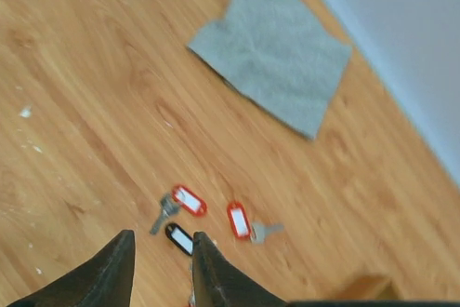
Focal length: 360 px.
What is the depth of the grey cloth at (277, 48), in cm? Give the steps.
True size ≈ 19.1 cm
Opposite edges: (228, 6), (332, 95)
Size in the image = sqrt((332 - 228)^2 + (95 - 6)^2) = 137 px
Distance = focal length * true size / size in the image = 360 * 19.1 / 137 = 50.2 cm
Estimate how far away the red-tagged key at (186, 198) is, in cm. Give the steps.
True size ≈ 4.7 cm
Opposite edges: (174, 188), (204, 213)
Size in the image = sqrt((204 - 174)^2 + (213 - 188)^2) = 39 px
Distance = focal length * true size / size in the image = 360 * 4.7 / 39 = 43.4 cm
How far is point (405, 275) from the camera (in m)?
0.52
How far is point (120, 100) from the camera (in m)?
0.42
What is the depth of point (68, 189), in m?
0.38
